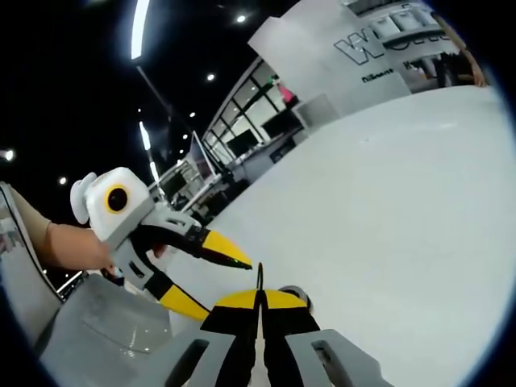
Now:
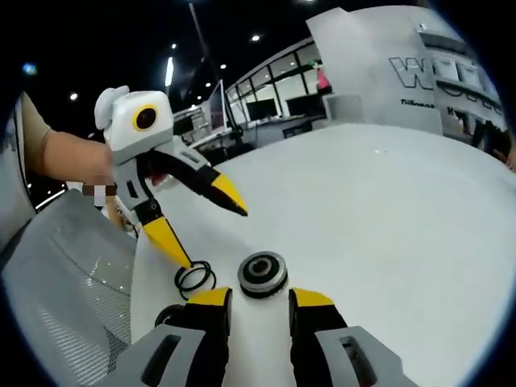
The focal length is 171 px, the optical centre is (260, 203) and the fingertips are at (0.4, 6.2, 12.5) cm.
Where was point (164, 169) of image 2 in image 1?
[159, 240]
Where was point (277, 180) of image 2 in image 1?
[276, 211]
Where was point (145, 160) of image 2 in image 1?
[138, 236]
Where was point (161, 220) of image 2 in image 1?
[174, 289]
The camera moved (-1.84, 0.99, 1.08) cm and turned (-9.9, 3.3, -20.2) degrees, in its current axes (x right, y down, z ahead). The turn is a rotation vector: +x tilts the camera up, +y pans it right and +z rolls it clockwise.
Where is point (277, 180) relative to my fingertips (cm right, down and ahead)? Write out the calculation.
Same point in image 1: (276, 211)
Lens distortion: small
With the camera's turn undone = (276, 211) rotated by (9.9, -3.3, 20.2) degrees = (268, 185)
Shift in x = 268 − 277 = -9 px, too small to triangulate
Estimated depth ≈ 33.5 cm
Right of the camera ≈ 3.5 cm
Down from the camera ≈ -4.6 cm
Offset = (right, down, depth) − fingertips = (3.5, -4.6, 33.5) − (0.4, 6.2, 12.5) = (3.1, -10.8, 21.0) cm
Between the fingers? no
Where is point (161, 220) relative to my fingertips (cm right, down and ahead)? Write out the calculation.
Same point in image 1: (174, 289)
Lens distortion: large, but it has little effect on this depth
With the camera's turn undone = (174, 289) rotated by (9.9, -3.3, 20.2) degrees = (147, 222)
Shift in x = 147 − 161 = -14 px
Pixels from centre = 147 − 260 = -113 px
Depth = (focal length × move right − pixels from centre × move ahead) ÷ shift = (171 × (-1.84) − (-113) × 1.08) ÷ (-14) = (-314.64 − (-122.04)) ÷ (-14) = -192.6 ÷ (-14) = 13.8 cm
Right of the camera ≈ -9.0 cm
Down from the camera ≈ 1.5 cm
Offset = (right, down, depth) − fingertips = (-9.0, 1.5, 13.8) − (0.4, 6.2, 12.5) = (-9.4, -4.7, 1.3) cm
Between the fingers? no
